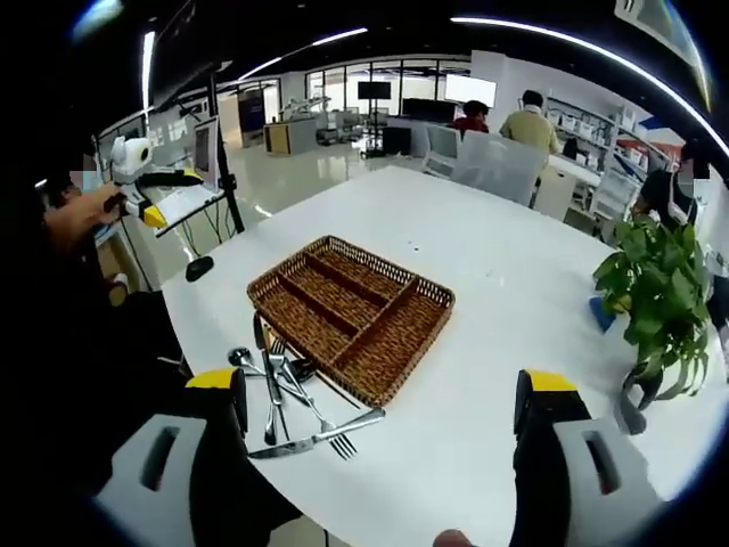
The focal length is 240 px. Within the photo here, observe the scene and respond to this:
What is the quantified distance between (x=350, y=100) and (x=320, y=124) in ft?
3.654

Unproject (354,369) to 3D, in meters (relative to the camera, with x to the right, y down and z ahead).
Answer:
(-0.037, 0.172, 0.374)

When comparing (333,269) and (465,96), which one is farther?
(465,96)

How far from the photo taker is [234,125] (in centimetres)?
463.1

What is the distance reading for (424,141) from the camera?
158.15 inches

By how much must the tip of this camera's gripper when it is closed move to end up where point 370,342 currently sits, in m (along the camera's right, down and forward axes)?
(-0.023, 0.080, 0.285)

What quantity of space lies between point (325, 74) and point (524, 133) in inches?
226.93

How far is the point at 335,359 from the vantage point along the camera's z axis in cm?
34.4

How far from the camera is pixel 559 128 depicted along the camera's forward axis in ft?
8.945

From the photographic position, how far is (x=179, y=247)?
6.851ft

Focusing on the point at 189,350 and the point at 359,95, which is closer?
the point at 189,350

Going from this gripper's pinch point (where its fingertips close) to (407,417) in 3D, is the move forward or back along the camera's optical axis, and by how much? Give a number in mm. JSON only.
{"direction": "forward", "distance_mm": 185}

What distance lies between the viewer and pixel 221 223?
96.16 inches

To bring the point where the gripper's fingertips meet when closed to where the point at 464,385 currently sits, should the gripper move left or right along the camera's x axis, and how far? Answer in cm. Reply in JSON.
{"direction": "right", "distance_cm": 13.5}

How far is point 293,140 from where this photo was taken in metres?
4.374

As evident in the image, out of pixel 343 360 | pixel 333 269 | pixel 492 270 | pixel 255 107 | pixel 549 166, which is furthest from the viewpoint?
pixel 255 107

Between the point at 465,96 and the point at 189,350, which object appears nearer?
the point at 189,350

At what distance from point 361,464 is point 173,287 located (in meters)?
0.662

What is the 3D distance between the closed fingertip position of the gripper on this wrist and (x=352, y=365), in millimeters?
280

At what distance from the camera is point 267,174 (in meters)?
3.750

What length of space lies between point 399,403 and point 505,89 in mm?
5098

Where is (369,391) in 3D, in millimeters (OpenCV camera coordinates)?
(-12, 198, 345)

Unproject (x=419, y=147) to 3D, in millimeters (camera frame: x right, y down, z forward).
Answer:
(806, -2252, 4145)

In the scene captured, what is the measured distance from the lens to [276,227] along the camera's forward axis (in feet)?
2.433

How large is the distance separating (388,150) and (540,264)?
14.472 feet

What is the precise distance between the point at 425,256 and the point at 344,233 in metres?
0.249

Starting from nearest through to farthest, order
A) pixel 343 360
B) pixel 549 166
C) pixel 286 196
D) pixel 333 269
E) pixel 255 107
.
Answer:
1. pixel 343 360
2. pixel 333 269
3. pixel 549 166
4. pixel 286 196
5. pixel 255 107
